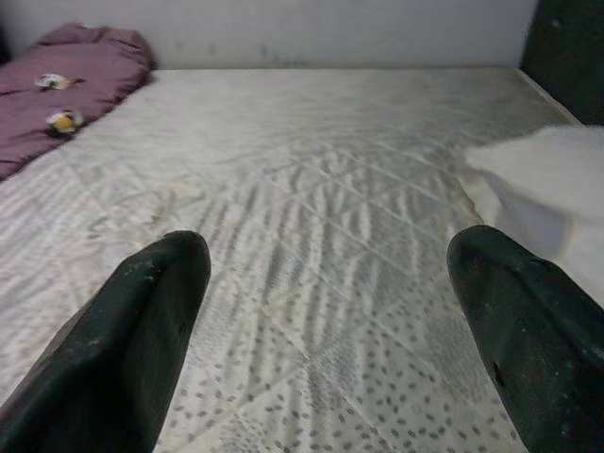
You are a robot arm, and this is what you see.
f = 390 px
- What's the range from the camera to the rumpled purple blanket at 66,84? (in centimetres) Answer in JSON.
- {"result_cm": 116.8}
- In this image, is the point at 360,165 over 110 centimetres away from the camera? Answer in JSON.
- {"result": false}
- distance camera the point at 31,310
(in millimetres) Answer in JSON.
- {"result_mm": 512}
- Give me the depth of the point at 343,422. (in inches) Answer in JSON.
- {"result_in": 14.9}
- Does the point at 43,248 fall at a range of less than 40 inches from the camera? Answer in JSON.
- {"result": true}
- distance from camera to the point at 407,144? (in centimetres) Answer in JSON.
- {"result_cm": 83.3}
